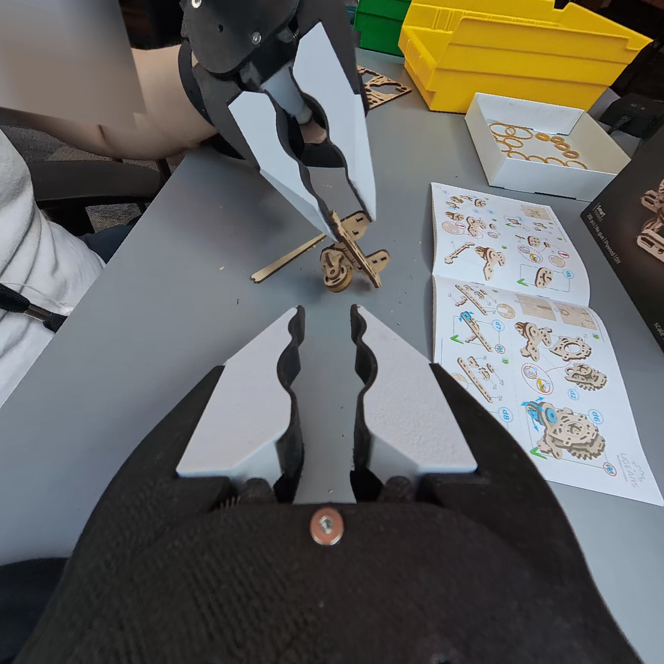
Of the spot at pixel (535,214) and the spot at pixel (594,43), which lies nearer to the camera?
spot at pixel (535,214)

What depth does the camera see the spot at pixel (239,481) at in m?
0.063

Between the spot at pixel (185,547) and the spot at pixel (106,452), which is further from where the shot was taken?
spot at pixel (106,452)

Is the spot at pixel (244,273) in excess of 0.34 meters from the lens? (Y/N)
N

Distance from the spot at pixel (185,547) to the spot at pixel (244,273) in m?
0.207

